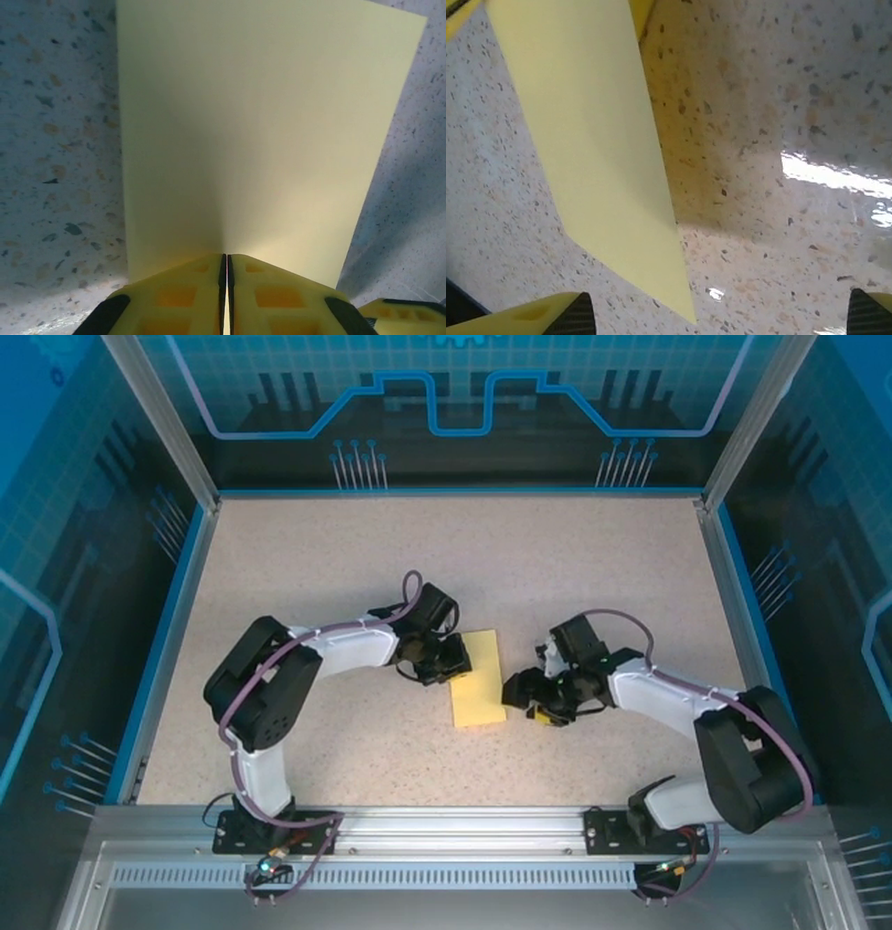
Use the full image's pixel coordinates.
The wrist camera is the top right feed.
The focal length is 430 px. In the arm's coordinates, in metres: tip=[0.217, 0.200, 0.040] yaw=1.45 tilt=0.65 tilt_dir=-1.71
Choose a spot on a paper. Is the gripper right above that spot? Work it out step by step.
Paper: pixel (582, 82)
Where the gripper would land: (796, 237)
Error right in the picture ≈ -0.061 m
Error up in the picture ≈ 0.037 m
Picture right, in the arm's axes = (cos(yaw), sin(yaw)) = (cos(1.45), sin(1.45)) = (0.121, 0.993)
Picture up, in the arm's axes = (-sin(yaw), cos(yaw)) = (-0.993, 0.121)
Move = error right * picture right + error up * picture up = -0.061 * (0.121, 0.993) + 0.037 * (-0.993, 0.121) = (-0.044, -0.056) m
Target = tip + move = (0.217, 0.200) + (-0.044, -0.056) = (0.173, 0.144) m
Length of the move = sqrt((-0.044)^2 + (-0.056)^2) = 0.071 m
Lined up (within 0.02 m)? 0.071 >= 0.02, so no
